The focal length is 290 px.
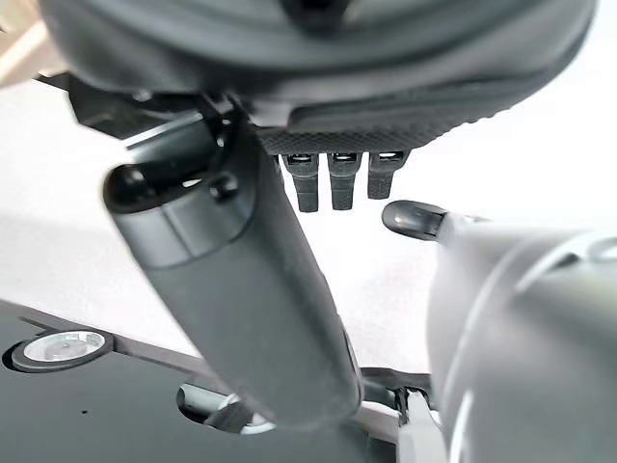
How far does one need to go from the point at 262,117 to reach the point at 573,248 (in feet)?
0.503

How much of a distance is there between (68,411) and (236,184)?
64.2cm

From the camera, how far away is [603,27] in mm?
416

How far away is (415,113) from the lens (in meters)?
0.070

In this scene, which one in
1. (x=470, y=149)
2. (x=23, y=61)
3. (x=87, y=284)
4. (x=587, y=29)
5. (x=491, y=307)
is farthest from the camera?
(x=87, y=284)

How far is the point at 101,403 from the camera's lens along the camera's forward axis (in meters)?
0.505

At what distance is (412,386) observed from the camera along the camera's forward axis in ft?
1.715

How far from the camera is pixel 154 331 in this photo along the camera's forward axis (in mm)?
630

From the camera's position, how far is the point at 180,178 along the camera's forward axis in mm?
61

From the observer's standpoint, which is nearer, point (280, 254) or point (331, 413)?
point (280, 254)

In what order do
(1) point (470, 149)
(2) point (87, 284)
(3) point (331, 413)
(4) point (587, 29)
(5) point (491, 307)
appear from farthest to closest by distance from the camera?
(2) point (87, 284) > (1) point (470, 149) > (5) point (491, 307) > (3) point (331, 413) > (4) point (587, 29)

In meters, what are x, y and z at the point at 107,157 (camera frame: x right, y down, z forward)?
(-0.429, -0.171, 0.630)

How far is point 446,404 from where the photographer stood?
135mm

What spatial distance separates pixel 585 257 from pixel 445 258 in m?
0.092

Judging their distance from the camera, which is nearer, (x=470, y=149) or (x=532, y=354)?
(x=532, y=354)

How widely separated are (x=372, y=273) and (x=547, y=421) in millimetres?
422

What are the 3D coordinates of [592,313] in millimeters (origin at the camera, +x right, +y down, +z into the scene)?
(125, 34, 126)

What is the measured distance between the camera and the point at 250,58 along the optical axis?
0.166 ft

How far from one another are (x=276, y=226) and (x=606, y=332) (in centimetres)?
14.3

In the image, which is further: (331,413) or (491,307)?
(491,307)

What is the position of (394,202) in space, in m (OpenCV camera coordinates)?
(0.157, -0.064, 0.522)

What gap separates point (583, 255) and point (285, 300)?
197mm

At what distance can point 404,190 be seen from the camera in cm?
51.6
